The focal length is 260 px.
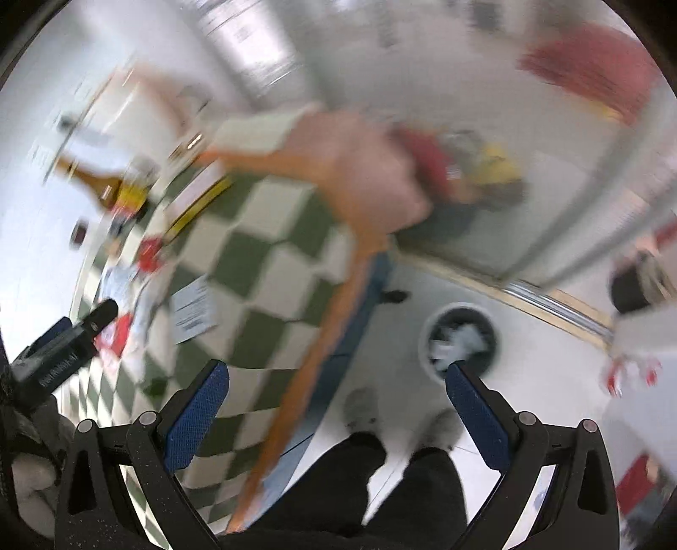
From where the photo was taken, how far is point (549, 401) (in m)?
0.72

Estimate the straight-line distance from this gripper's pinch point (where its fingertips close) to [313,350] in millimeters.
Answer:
300

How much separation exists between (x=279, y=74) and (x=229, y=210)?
322mm

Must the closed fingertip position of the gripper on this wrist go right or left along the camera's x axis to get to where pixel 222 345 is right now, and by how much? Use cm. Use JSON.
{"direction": "left", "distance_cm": 13.1}

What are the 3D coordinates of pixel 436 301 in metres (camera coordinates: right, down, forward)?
(0.382, 0.050, 0.953)

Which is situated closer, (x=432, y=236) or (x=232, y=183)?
(x=232, y=183)

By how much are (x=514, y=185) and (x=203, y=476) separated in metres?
0.74

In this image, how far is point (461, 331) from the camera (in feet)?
2.41

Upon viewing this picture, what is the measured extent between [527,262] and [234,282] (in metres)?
0.75

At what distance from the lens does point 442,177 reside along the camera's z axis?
0.51 m

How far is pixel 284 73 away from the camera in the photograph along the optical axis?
0.38 metres

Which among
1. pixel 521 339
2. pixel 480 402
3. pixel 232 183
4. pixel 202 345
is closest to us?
pixel 480 402

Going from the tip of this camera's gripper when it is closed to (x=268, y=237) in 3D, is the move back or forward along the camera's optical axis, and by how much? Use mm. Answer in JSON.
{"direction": "forward", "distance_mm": 161}

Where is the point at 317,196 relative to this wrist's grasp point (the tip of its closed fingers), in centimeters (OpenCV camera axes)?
(-2.3, -14.3, 16.2)

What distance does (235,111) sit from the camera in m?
0.49

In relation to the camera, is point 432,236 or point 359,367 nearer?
point 432,236

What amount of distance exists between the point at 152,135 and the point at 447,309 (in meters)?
0.80

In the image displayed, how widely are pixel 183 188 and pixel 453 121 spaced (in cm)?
47.2

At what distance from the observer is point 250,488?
421mm

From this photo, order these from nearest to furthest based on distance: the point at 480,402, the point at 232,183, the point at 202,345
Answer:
the point at 480,402
the point at 202,345
the point at 232,183

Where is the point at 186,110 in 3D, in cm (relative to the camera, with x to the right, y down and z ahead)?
(-23.0, -27.4, 28.6)

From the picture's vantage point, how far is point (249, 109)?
0.48m

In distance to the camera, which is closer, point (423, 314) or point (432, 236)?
point (432, 236)

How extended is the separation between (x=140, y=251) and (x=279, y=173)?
1.010 feet

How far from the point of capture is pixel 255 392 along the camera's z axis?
32.9cm

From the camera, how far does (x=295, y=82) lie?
0.39m

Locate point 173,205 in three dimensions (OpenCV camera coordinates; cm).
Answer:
(-25.4, -13.0, 34.0)
